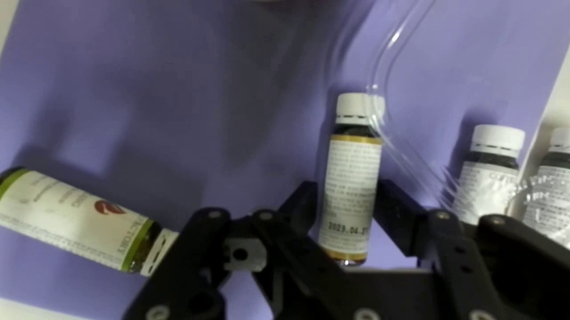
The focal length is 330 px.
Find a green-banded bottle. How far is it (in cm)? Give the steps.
Location: (80, 218)
Opposite edges: (70, 252), (93, 195)
Apparent size = √((93 − 70)² + (252 − 195)²) = 61 px
Real size ≈ 2.4 cm
Depth = focal length × real size / apparent size = 330 × 2.4 / 61 = 13.0 cm
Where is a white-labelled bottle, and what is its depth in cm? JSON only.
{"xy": [349, 195], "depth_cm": 14.7}
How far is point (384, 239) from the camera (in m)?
0.18
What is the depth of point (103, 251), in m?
0.13
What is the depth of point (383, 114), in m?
0.17
